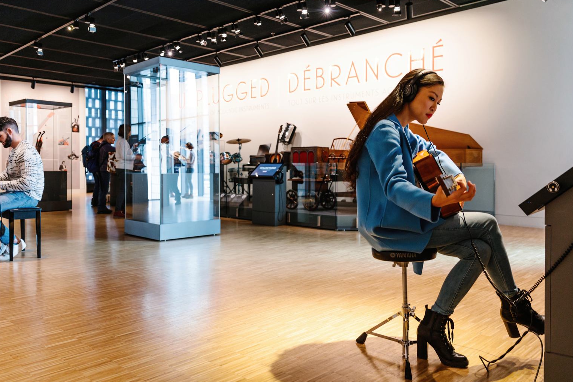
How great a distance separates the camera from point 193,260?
518 centimetres

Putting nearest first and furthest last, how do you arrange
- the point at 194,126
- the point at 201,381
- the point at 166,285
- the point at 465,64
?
1. the point at 201,381
2. the point at 166,285
3. the point at 194,126
4. the point at 465,64

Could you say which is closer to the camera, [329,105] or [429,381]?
[429,381]

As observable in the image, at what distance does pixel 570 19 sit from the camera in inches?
299

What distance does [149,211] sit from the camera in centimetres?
657

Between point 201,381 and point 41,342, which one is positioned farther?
point 41,342

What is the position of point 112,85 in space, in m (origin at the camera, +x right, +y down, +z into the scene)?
(-5.86, -3.54, 16.21)

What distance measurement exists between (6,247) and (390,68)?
7313 mm

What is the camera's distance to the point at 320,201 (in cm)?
807

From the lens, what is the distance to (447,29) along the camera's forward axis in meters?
8.80

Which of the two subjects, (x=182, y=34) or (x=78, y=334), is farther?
(x=182, y=34)

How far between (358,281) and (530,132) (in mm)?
5255

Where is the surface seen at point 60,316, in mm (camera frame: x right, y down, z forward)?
(-1506, 833, 3208)

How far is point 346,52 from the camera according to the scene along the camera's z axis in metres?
10.3

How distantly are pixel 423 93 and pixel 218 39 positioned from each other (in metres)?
8.92

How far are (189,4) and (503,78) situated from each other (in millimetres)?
5453

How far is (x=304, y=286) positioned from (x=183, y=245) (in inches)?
98.4

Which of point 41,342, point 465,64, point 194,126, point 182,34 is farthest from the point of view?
point 182,34

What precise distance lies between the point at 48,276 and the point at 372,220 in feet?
11.0

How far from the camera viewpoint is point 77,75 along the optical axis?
14.6 metres

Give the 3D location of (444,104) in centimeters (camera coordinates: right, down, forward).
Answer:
(285, -156, 896)

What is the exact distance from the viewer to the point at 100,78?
587 inches

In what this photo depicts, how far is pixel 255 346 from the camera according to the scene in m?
2.72
